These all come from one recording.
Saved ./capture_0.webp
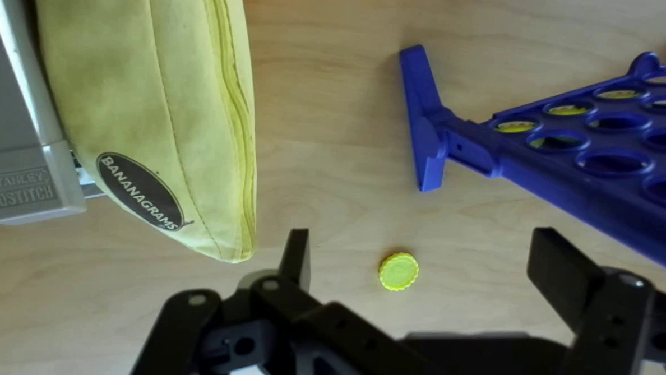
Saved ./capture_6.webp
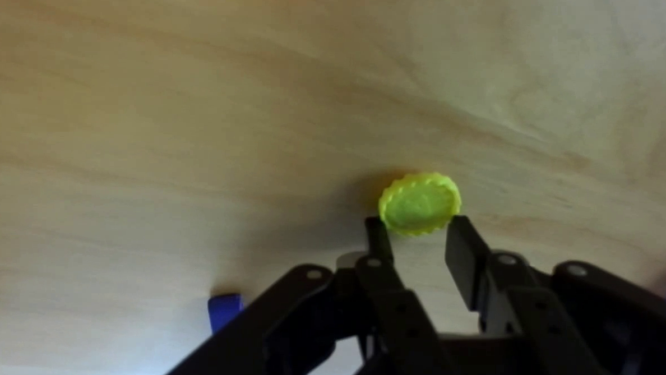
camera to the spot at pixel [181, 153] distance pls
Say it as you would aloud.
Six inches.
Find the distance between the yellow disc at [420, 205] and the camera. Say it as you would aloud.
Six inches.
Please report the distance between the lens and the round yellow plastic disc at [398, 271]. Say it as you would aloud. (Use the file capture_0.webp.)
Twelve inches.
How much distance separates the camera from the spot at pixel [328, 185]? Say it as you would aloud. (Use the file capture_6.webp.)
Six inches.
